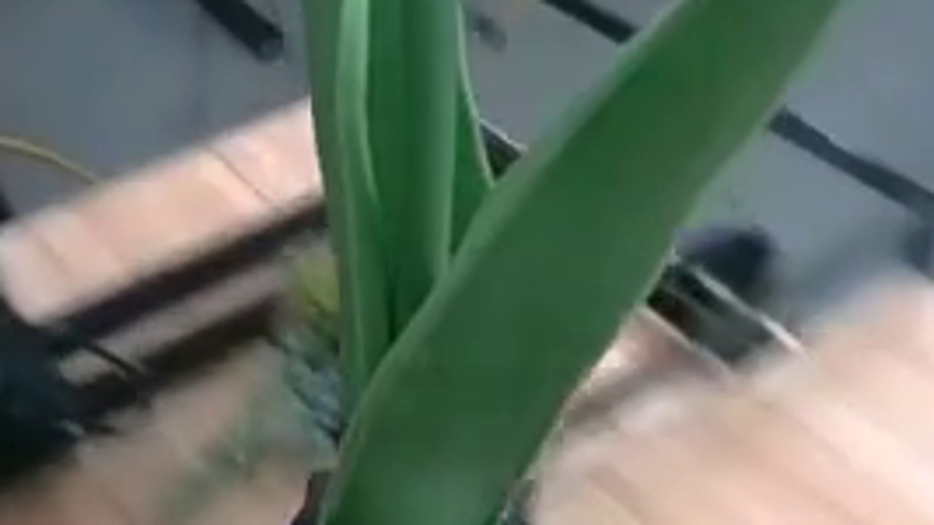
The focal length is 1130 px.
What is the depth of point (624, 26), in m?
2.521
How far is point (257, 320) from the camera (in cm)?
63.3
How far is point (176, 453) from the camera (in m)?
0.583
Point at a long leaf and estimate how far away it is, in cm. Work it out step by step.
Pixel: (568, 243)
Edge pixels: (532, 149), (669, 241)
Apparent span = √((669 − 532)² + (241 − 149)²) = 165 px
True span ≈ 1.2 cm
Distance from the camera = focal length × true span ÷ apparent span = 1130 × 1.2 ÷ 165 = 8.2 cm
